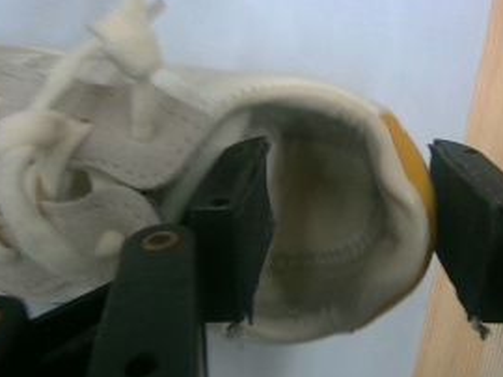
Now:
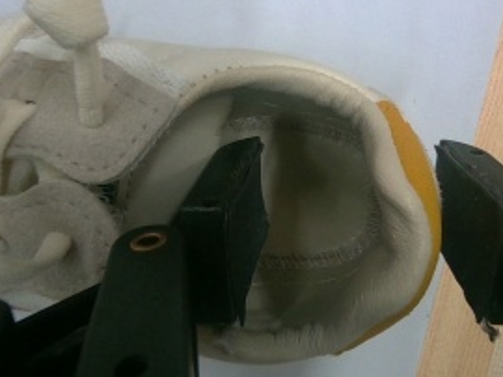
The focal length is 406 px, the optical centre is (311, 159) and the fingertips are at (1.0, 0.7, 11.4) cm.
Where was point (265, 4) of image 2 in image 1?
[271, 24]
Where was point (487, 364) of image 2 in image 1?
[477, 363]
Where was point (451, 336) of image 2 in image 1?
[446, 329]
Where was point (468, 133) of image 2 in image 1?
[456, 137]
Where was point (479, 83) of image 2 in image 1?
[465, 93]
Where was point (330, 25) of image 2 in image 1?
[330, 42]
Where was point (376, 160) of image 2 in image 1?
[380, 164]
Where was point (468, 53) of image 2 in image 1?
[454, 66]
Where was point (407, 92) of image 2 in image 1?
[400, 101]
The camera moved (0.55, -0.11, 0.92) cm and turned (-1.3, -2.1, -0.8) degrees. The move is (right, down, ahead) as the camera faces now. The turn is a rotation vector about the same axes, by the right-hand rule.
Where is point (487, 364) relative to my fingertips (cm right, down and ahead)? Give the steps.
Match in image 1: (477, 363)
Lens distortion: small
With the camera's turn undone = (477, 363) rotated by (1.3, 2.1, 0.8) degrees = (490, 357)
Shift in y = 357 - 364 = -7 px, too small to triangulate
Depth by eye ≈ 17.4 cm
Right of the camera = (x - centre x) * depth / focal length = (487 - 311) * 17.4 / 406 = 7.5 cm
Down from the camera = (y - centre y) * depth / focal length = (364 - 159) * 17.4 / 406 = 8.8 cm
From the fingertips = (right, down, depth) - fingertips = (7.5, 8.8, 17.4) - (1.0, 0.7, 11.4) = (6.5, 8.1, 6.0) cm
Between the fingers? no
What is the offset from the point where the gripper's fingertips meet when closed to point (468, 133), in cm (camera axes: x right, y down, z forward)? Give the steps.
Match in image 1: (456, 137)
Lens distortion: small
With the camera's turn undone = (456, 137) rotated by (1.3, 2.1, 0.8) degrees = (474, 130)
Shift in x = 474 - 468 = 6 px, too small to triangulate
Depth by eye ≈ 14.0 cm
Right of the camera = (x - centre x) * depth / focal length = (468 - 311) * 14.0 / 406 = 5.4 cm
Down from the camera = (y - centre y) * depth / focal length = (133 - 159) * 14.0 / 406 = -0.9 cm
From the fingertips = (right, down, depth) - fingertips = (5.4, -0.9, 14.0) - (1.0, 0.7, 11.4) = (4.4, -1.6, 2.6) cm
Between the fingers? no
